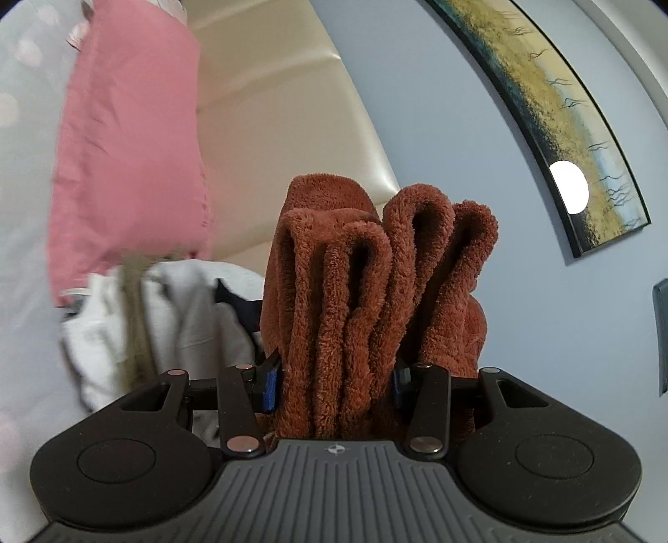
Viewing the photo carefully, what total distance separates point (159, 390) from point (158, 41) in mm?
703

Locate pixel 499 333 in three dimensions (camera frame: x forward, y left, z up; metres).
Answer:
(0.699, -0.413, -0.137)

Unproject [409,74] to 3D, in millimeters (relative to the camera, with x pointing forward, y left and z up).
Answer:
(792, -228, 632)

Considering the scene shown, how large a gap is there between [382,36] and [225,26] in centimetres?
55.1

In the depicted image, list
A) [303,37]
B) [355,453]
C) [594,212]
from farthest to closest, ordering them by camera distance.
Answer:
[303,37] → [594,212] → [355,453]

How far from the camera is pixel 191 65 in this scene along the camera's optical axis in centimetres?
51.8

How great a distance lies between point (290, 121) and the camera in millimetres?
711

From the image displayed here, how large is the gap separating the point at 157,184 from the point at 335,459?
0.523m

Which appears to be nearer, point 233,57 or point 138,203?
point 138,203

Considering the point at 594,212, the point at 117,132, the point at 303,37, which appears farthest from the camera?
the point at 303,37

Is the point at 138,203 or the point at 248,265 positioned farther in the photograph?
the point at 248,265

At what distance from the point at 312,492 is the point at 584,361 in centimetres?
94.2

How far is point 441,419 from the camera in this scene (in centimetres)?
6.8

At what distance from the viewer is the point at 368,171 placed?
2.218 ft

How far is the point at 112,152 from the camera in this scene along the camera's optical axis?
371 mm

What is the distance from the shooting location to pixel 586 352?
2.119 ft

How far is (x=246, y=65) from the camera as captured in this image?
0.742 m

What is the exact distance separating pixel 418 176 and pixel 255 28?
735 mm

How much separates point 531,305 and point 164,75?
997 millimetres

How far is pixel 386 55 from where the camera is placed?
80.7cm

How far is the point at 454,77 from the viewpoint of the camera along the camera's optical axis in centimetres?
76.9

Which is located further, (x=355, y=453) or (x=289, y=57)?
(x=289, y=57)

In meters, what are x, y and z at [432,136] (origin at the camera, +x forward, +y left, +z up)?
(0.770, -0.267, 0.396)
